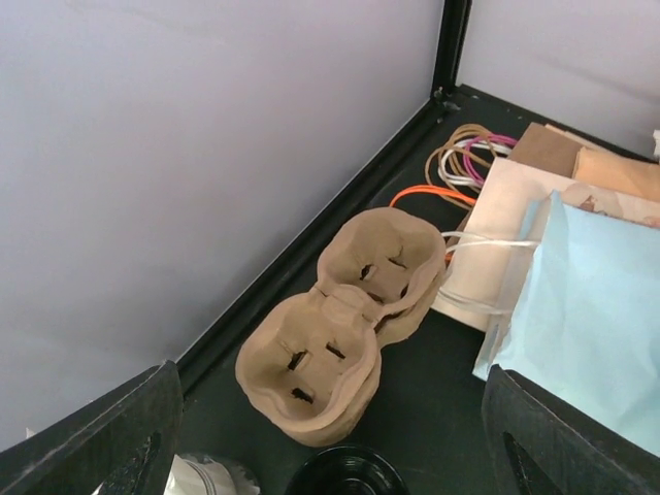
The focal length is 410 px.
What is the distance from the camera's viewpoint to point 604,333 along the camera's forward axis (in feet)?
1.224

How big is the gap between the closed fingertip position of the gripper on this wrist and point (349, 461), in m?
0.230

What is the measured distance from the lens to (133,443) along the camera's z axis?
2.99 inches

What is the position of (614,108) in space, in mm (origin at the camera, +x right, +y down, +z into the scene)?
(377, -189, 534)

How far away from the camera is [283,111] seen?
407 mm

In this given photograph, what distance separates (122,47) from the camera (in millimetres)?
253

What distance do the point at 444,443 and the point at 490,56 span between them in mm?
534

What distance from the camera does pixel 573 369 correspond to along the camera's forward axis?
0.358m

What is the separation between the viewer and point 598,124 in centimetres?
56.3

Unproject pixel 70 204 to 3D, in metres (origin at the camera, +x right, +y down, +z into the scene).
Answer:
(-0.183, -0.032, 0.281)

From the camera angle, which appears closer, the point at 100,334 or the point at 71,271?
the point at 71,271

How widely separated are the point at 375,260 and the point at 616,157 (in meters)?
0.340

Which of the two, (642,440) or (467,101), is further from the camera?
(467,101)

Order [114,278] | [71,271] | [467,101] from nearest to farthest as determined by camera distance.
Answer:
[71,271], [114,278], [467,101]

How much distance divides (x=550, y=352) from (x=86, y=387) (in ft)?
1.428

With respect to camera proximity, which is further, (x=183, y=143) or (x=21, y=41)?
(x=183, y=143)

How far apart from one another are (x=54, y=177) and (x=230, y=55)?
159 millimetres

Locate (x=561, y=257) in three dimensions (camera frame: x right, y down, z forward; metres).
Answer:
(0.226, 0.007, 0.395)

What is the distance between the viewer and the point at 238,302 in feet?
1.677

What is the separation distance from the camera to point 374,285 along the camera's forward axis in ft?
1.290

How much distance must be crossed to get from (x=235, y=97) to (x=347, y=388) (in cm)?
25.6

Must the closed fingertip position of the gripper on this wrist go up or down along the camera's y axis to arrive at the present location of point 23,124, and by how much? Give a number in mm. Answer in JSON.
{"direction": "up", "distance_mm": 106}

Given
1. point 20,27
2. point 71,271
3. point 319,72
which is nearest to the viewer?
point 20,27

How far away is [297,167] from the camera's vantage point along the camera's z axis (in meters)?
0.477

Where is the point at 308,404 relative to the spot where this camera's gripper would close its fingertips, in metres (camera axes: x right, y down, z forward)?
(-0.019, 0.094, 0.236)

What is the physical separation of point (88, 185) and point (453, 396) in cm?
36.6

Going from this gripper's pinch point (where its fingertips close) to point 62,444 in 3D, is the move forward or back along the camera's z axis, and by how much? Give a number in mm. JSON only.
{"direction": "back", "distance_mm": 36}
